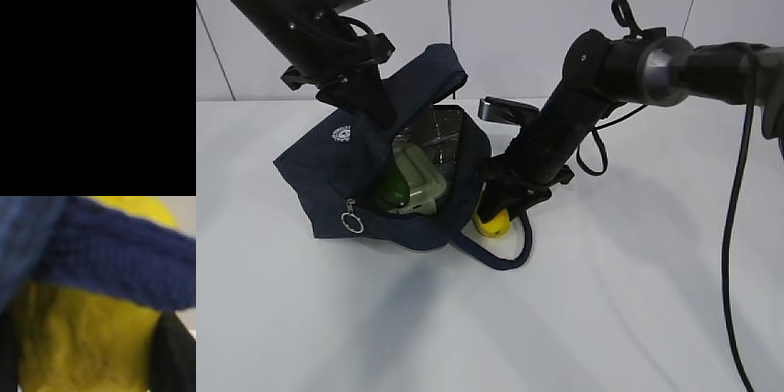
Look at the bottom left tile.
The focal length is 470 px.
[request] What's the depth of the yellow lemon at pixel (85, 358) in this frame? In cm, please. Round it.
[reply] 11 cm
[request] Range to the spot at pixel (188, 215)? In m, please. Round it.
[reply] 0.14 m
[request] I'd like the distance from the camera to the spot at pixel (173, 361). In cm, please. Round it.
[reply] 9 cm
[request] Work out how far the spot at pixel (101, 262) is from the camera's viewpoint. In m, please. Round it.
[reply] 0.10 m
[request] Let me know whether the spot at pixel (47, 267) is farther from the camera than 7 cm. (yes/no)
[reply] yes
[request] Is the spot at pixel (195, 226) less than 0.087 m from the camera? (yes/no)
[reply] no
